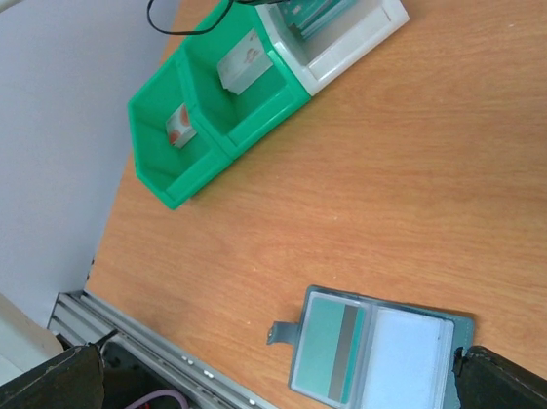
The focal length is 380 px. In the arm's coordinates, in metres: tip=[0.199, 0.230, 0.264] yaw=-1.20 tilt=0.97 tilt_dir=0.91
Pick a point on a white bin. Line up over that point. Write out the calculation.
White bin: at (318, 58)
Spot straight below the gripper: (480, 363)
Offset right in the image ~ -0.097 m
Offset up in the image ~ 0.300 m
Image right, in the arm's axes = (cos(yaw), sin(yaw)) = (cos(-1.20), sin(-1.20)) = (0.362, -0.932)
Image up, in the arm's axes = (-sin(yaw), cos(yaw)) = (0.932, 0.362)
Move = offset right * image right + offset up * image up = -0.097 * (0.362, -0.932) + 0.300 * (0.932, 0.362) = (0.244, 0.199) m
Goal = tip + move = (0.199, 0.230) + (0.244, 0.199) = (0.443, 0.429) m
Length of the move = sqrt(0.244**2 + 0.199**2) = 0.315 m
Already lined up (within 0.02 m)? 0.315 >= 0.02, so no
